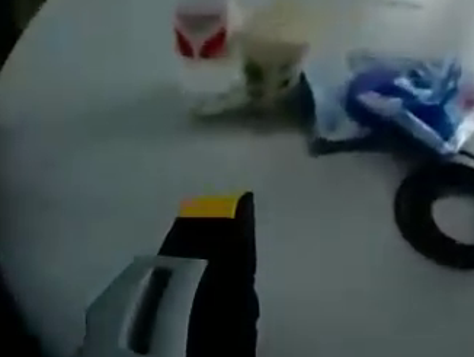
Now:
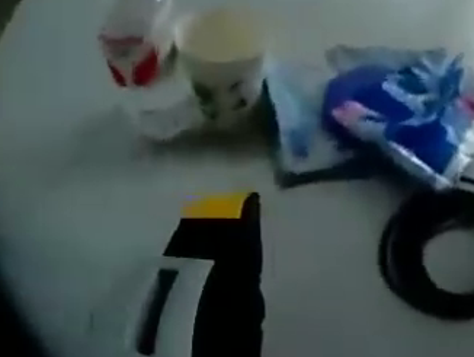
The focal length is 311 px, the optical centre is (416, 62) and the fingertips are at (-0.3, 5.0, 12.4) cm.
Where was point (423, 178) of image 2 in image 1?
[430, 145]
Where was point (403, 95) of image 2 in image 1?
[412, 89]
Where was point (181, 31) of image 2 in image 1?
[243, 18]
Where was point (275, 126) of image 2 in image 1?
[312, 104]
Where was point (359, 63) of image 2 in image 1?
[374, 65]
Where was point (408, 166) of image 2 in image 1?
[418, 133]
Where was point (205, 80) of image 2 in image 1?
[261, 60]
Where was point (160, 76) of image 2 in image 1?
[223, 53]
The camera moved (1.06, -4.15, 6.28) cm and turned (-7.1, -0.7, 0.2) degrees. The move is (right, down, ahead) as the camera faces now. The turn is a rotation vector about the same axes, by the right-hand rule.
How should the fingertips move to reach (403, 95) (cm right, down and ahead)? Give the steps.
Same point in image 1: (412, 89)
Lens distortion: small
With the camera's turn undone = (412, 89) rotated by (7.1, 0.7, -0.2) degrees = (416, 50)
Parallax in y = 50 - 95 = -45 px
Pixels from centre = 50 - 62 = -12 px
Depth = (focal length · move down - pixels from centre · move ahead) / parallax = (311 · (-4.15) - (-12) · 6.28) / (-45) = (-1290.65 - (-75.36)) / (-45) = -1215.29 / (-45) = 27.0 cm
Right of the camera = (x - centre x) · depth / focal length = (403 - 416) · 27.0 / 311 = -1.1 cm
Down from the camera = (y - centre y) · depth / focal length = (95 - 62) · 27.0 / 311 = 2.9 cm
Offset = (right, down, depth) - fingertips = (-1.1, 2.9, 27.0) - (-0.3, 5.0, 12.4) = (-0.8, -2.1, 14.6) cm
Is that point where the fingertips would close? no
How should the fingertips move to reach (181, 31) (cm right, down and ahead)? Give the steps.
Same point in image 1: (243, 18)
Lens distortion: too large to triangulate
Depth ≈ 16.3 cm
Right of the camera ≈ -15.8 cm
Down from the camera ≈ -2.1 cm
Offset = (right, down, depth) - fingertips = (-15.8, -2.1, 16.3) - (-0.3, 5.0, 12.4) = (-15.5, -7.1, 3.9) cm
Is that point where the fingertips would close? no
